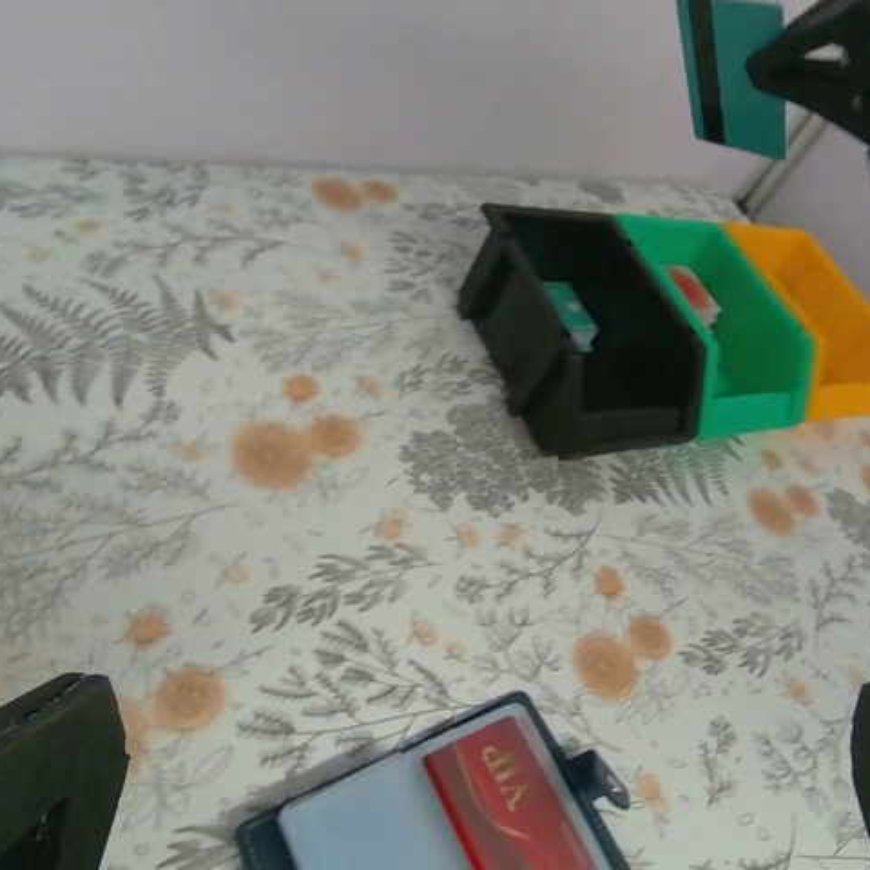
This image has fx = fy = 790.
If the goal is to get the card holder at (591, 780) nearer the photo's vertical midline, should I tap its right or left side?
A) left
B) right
B
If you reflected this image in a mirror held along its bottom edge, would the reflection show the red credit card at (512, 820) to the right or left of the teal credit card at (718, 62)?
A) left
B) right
A
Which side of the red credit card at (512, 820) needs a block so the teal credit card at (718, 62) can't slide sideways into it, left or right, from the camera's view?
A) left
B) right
B
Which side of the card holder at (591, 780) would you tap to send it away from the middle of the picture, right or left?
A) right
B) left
B
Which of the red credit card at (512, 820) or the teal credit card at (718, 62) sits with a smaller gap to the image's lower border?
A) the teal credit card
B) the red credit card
B
